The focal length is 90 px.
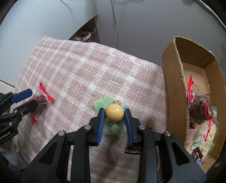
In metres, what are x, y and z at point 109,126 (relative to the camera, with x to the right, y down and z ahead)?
(-0.006, 0.056, 0.120)

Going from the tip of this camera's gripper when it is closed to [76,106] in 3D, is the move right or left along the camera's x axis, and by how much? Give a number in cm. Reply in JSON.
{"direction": "left", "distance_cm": 6.2}

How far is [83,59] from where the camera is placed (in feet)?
0.516

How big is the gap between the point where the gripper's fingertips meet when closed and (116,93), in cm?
3.1

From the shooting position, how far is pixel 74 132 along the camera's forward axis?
0.074 m

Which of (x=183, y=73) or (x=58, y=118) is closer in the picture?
(x=183, y=73)

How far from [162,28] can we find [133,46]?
0.280m

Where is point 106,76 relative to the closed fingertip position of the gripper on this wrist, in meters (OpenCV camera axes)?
(-0.013, -0.058, 0.016)

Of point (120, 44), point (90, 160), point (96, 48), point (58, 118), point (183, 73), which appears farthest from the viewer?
point (120, 44)

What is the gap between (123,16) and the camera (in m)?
0.386

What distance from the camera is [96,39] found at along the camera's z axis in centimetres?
63.2

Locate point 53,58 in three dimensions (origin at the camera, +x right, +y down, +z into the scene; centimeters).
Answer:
(-14.7, -7.6, 16.7)

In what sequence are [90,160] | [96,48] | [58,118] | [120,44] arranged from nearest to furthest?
[90,160] → [58,118] → [96,48] → [120,44]

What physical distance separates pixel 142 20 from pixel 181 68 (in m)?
0.462

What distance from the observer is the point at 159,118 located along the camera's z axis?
121 mm

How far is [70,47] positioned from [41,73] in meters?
0.097

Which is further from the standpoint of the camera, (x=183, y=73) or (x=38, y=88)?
(x=38, y=88)

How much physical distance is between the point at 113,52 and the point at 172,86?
122 mm

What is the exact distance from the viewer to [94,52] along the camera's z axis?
0.160 meters

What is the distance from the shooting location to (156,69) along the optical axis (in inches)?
5.77

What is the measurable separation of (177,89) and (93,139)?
0.366 feet

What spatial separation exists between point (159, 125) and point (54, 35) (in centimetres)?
47.6

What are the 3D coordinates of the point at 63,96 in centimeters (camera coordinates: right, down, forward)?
(-9.1, 1.4, 13.9)

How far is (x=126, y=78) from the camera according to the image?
5.61 inches

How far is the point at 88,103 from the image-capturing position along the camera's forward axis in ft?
0.439

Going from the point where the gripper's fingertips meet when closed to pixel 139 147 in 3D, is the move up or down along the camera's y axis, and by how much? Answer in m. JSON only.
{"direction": "down", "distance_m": 0.053}
